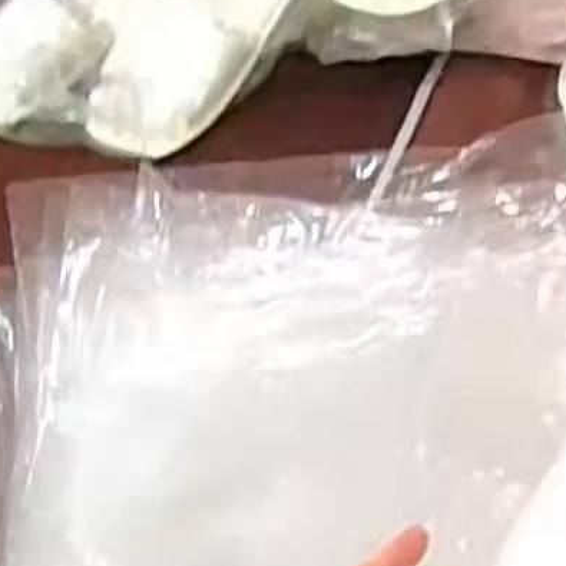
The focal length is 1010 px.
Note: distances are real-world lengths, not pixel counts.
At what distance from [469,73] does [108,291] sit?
0.38 meters

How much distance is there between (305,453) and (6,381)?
195 mm

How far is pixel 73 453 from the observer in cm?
55.7

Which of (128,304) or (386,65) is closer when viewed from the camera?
(128,304)

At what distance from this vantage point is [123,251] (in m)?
0.59

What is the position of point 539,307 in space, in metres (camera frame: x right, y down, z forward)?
(0.149, 0.015, 0.595)

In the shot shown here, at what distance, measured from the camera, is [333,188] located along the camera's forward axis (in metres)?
0.65

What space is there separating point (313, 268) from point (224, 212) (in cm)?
6.3

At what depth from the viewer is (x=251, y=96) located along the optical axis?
2.668 feet

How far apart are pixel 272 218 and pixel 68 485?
0.20m

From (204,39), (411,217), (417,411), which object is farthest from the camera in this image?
(204,39)

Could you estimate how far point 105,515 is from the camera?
0.53 m

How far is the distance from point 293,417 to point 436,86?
0.37 meters

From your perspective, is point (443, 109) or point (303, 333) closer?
point (303, 333)

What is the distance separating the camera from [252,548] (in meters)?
0.52

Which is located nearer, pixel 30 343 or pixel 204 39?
pixel 30 343

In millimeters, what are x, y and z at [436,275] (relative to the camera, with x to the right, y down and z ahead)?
(92, -4, 611)

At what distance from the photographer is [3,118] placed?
77.0 centimetres

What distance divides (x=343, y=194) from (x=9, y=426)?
9.96 inches

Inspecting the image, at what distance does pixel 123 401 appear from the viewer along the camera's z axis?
1.871 feet

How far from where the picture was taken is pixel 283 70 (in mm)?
828

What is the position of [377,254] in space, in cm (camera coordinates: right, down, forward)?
(5.7, -1.7, 61.7)

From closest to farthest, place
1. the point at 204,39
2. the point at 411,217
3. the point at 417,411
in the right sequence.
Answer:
the point at 417,411 → the point at 411,217 → the point at 204,39
